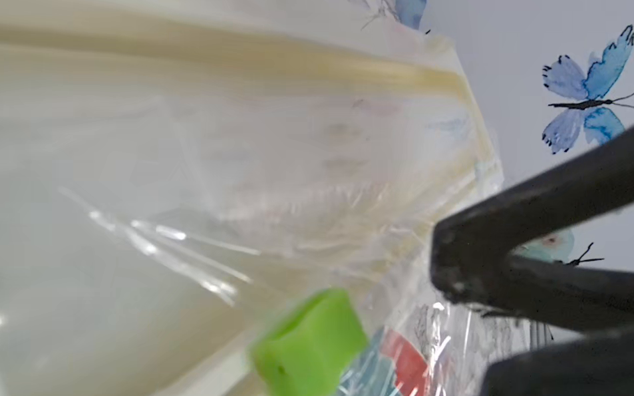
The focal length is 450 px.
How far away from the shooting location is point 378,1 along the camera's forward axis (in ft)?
1.71

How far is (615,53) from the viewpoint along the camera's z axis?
596 millimetres

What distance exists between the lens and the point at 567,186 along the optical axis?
0.313 ft

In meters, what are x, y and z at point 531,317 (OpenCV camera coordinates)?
(0.048, 0.026, 0.110)

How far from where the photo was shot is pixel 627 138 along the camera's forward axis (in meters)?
0.10

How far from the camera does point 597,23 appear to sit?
1.939ft

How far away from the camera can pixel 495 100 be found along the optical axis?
2.132 ft

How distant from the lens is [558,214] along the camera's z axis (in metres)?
0.10

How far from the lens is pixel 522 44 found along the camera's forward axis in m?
0.62

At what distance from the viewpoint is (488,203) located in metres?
0.10
